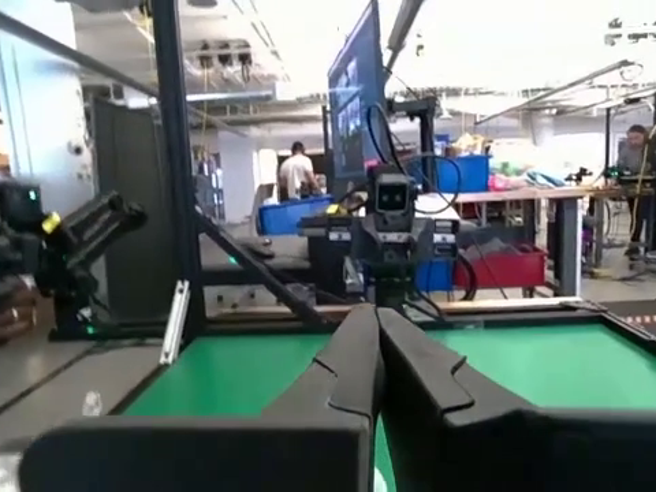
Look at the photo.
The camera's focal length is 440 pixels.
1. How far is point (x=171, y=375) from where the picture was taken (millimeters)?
About 716 millimetres from the camera.
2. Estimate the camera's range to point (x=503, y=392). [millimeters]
Looks like 65 millimetres.
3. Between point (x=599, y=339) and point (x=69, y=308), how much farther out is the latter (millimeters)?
My estimate is 172 millimetres.
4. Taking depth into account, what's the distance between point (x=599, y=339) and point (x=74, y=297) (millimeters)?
Approximately 987 millimetres.
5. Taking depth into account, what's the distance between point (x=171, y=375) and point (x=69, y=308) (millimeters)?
About 346 millimetres apart.
